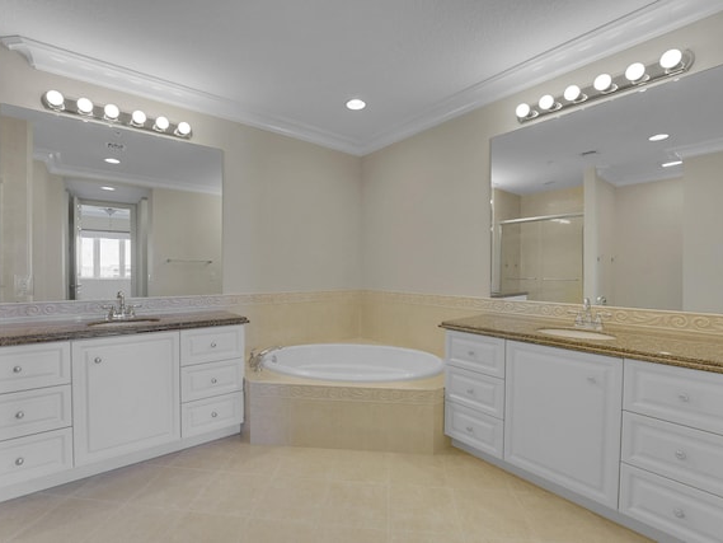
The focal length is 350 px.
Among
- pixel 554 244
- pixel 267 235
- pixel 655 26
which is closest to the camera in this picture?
pixel 655 26

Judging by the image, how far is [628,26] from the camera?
1.93 metres

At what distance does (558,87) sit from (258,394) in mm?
2864

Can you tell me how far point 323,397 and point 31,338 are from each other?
1.63 metres

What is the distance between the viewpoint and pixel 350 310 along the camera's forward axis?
3.70 m

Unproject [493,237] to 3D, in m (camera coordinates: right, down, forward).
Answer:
(0.99, -0.26, 2.67)

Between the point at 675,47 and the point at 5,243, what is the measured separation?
3.91 metres

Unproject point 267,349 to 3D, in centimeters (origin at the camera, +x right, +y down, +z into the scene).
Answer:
(-83, 68, 306)

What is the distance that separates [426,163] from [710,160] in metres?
1.82

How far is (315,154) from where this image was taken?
11.3 feet

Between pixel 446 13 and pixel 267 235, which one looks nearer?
pixel 446 13

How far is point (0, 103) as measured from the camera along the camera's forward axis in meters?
2.06

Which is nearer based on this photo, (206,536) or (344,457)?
(206,536)

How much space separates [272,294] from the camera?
3.17 m

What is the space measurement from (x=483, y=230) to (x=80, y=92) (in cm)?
297

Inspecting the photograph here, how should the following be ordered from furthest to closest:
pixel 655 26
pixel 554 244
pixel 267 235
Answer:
pixel 267 235, pixel 554 244, pixel 655 26

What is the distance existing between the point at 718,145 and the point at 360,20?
193 cm

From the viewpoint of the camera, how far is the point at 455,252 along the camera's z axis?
2.92 meters

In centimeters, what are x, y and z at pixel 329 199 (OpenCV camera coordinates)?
(-33, -74, 357)

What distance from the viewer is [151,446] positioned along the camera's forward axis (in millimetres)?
2130

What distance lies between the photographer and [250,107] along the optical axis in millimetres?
2881

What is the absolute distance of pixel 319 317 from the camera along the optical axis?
3.47 metres

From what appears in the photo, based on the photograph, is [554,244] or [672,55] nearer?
[672,55]
